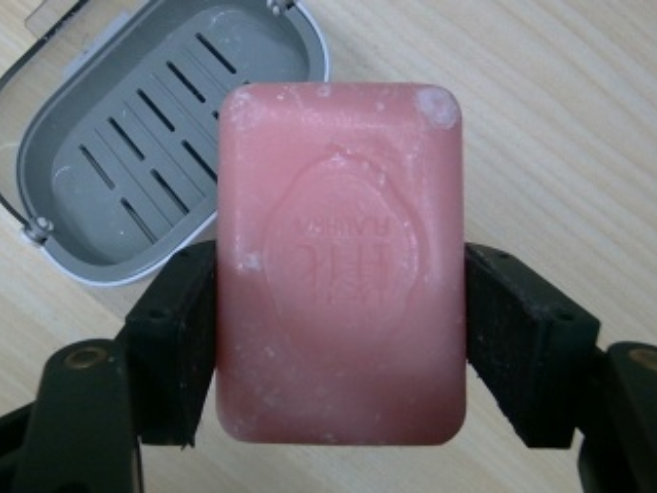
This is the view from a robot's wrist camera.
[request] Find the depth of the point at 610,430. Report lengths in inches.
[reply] 2.6 inches
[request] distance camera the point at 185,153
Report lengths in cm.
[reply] 16.9 centimeters
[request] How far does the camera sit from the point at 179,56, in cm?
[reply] 17.5 centimeters
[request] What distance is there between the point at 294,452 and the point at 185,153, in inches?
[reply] 5.8 inches
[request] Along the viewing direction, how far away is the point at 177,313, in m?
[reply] 0.069 meters
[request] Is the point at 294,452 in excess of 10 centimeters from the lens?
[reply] yes
